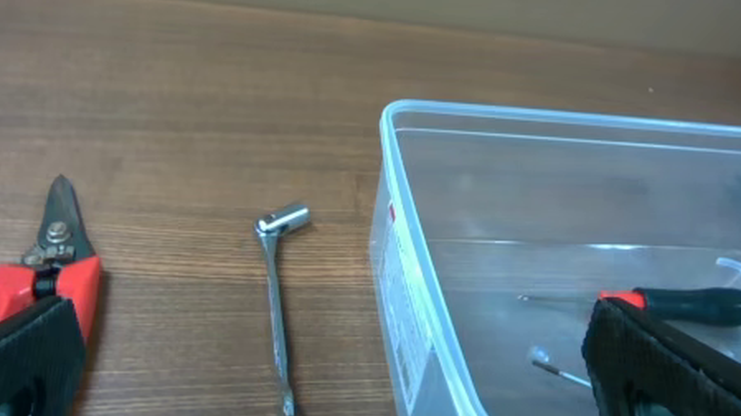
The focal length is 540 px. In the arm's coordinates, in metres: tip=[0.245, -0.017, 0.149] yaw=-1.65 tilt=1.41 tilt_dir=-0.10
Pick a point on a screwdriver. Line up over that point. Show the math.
Screwdriver: at (720, 306)
Where the gripper would land: below the image
Gap right in the image ≈ 0.249 m
Gap up in the image ≈ 0.139 m
Image right, in the arm's axes = (cos(yaw), sin(yaw)) = (cos(-1.65), sin(-1.65)) = (-0.079, -0.997)
Image up, in the arm's axes = (-sin(yaw), cos(yaw)) = (0.997, -0.079)
Move = gap right × image right + gap up × image up = 0.249 × (-0.079, -0.997) + 0.139 × (0.997, -0.079) = (0.119, -0.259) m
Target = tip + move = (0.245, -0.017) + (0.119, -0.259) = (0.364, -0.276) m
Length of the move = √(0.119² + (-0.259)²) = 0.285 m
Lined up before the move (within 0.02 m)? 0.285 ≥ 0.02, so no
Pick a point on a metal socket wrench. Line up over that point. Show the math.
Metal socket wrench: at (287, 220)
Where the gripper would land: below the image
Gap right in the image ≈ -0.008 m
Gap up in the image ≈ 0.178 m
Image right, in the arm's axes = (cos(yaw), sin(yaw)) = (cos(-1.65), sin(-1.65)) = (-0.079, -0.997)
Image up, in the arm's axes = (-sin(yaw), cos(yaw)) = (0.997, -0.079)
Move = gap right × image right + gap up × image up = -0.008 × (-0.079, -0.997) + 0.178 × (0.997, -0.079) = (0.178, -0.006) m
Target = tip + move = (0.245, -0.017) + (0.178, -0.006) = (0.423, -0.023) m
Length of the move = √(0.178² + (-0.006)²) = 0.178 m
Lined up before the move (within 0.02 m)? 0.178 ≥ 0.02, so no
